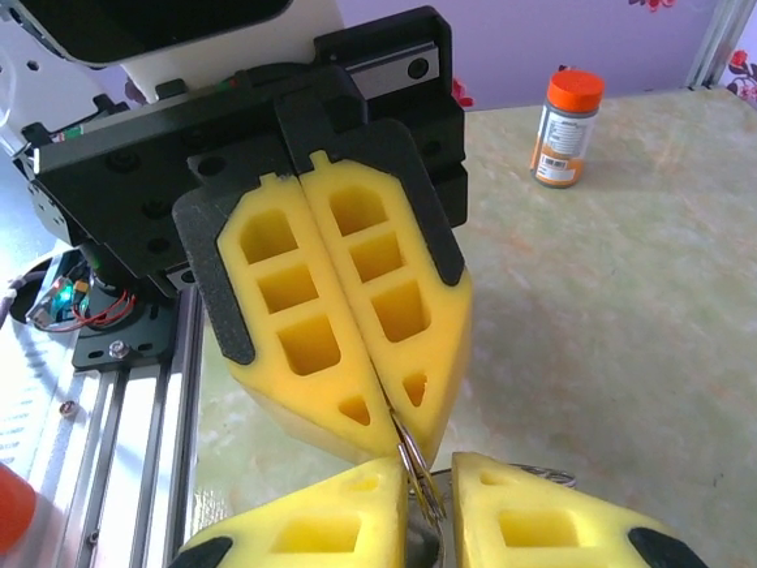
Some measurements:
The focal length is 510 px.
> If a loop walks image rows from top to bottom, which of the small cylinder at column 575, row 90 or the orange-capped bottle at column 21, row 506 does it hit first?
The small cylinder.
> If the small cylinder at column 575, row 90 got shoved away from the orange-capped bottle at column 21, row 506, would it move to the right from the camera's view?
Yes.
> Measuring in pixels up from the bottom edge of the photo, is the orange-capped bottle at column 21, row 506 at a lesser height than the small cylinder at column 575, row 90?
Yes.
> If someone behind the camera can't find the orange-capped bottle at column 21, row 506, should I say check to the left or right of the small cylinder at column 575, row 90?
Left.
